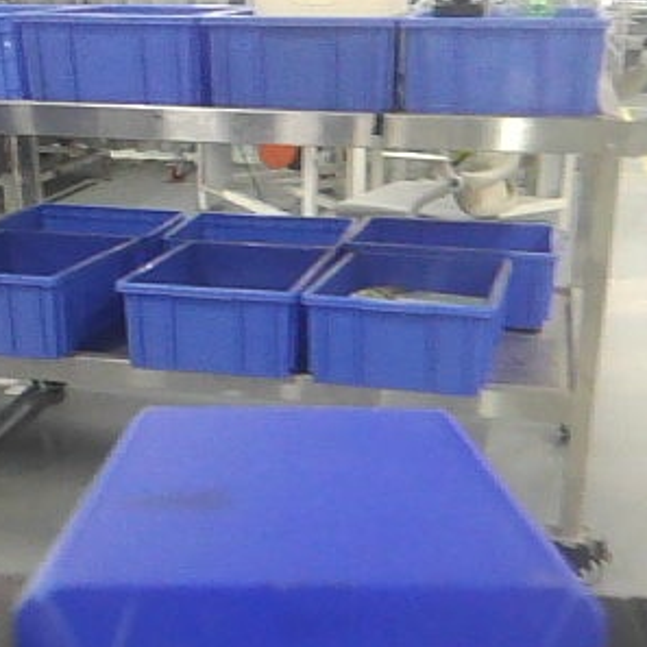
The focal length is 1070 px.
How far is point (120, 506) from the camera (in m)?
0.101
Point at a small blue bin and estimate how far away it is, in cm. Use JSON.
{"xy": [216, 306], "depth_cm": 186.9}
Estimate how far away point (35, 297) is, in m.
1.984
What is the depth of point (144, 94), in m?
1.762
